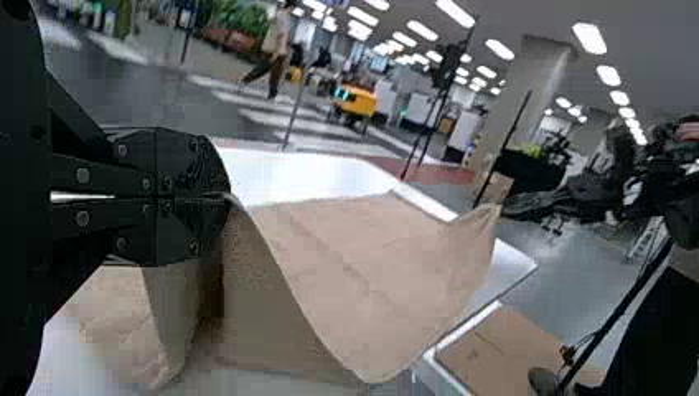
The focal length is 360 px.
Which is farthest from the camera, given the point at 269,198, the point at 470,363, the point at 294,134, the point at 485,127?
the point at 485,127

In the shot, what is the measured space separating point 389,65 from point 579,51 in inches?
129.65

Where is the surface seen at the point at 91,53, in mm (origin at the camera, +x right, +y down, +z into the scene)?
(-3810, -2108, 5211)

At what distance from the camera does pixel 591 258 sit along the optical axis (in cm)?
434.4

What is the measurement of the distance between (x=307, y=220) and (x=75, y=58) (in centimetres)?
566.7

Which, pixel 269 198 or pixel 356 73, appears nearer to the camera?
pixel 269 198

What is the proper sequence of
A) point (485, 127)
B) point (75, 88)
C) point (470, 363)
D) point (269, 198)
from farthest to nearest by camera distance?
point (485, 127), point (75, 88), point (470, 363), point (269, 198)

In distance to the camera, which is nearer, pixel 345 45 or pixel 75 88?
pixel 75 88

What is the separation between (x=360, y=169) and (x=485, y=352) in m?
1.139

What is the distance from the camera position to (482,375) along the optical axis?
57.17 inches

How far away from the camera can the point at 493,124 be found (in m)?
6.429

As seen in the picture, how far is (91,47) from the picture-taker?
18.630ft

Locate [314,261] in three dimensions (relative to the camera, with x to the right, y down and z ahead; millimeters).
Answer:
(-51, 93, 510)

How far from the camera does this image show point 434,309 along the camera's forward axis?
19.41 inches

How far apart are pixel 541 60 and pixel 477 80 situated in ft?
4.802

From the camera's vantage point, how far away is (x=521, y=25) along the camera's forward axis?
5.517 meters

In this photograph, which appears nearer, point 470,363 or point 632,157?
point 632,157

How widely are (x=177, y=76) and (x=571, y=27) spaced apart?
5968 millimetres

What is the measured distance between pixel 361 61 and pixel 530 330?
21.135 ft

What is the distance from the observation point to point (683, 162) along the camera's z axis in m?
0.572

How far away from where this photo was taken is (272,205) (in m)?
0.623

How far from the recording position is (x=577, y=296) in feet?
10.193

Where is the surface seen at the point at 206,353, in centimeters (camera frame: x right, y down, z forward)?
(-12.0, 13.3, 29.9)
